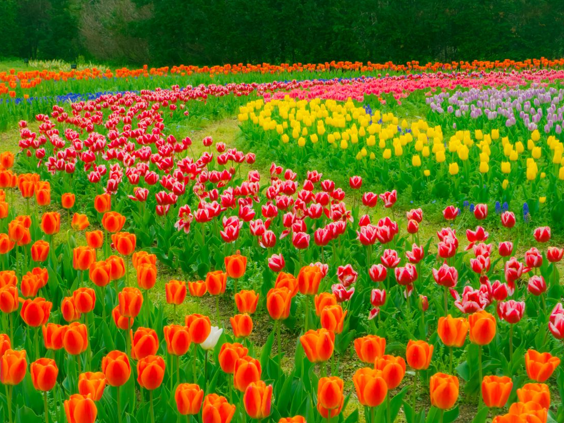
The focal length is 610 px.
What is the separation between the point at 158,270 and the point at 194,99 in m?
7.39

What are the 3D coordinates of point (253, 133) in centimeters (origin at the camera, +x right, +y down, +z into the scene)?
(-44, -119, 918)

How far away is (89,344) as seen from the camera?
292cm

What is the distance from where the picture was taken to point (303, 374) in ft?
8.44

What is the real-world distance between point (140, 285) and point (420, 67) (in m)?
16.5

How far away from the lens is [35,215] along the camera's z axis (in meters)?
4.96

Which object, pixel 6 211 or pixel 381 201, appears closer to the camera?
pixel 6 211

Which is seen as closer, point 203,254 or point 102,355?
point 102,355

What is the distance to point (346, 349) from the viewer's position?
138 inches

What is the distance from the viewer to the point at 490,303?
300 cm

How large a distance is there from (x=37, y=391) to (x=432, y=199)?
14.1ft

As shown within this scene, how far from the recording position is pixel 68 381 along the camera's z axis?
258 cm

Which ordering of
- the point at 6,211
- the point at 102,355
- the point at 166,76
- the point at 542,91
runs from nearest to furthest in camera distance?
the point at 102,355 → the point at 6,211 → the point at 542,91 → the point at 166,76

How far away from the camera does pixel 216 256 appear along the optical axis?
4188 millimetres

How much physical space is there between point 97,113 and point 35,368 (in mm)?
6350

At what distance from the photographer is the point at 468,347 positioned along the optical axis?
291 cm

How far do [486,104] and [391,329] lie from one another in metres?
6.89

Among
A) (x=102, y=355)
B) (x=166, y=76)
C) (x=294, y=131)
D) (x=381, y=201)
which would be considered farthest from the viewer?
(x=166, y=76)

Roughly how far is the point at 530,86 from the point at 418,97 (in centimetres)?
240

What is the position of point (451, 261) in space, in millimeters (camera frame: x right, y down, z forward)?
(1074, 314, 3869)

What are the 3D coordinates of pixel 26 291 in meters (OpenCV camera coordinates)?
(-1.20, 0.38, 2.84)

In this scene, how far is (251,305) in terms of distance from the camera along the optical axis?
255 centimetres
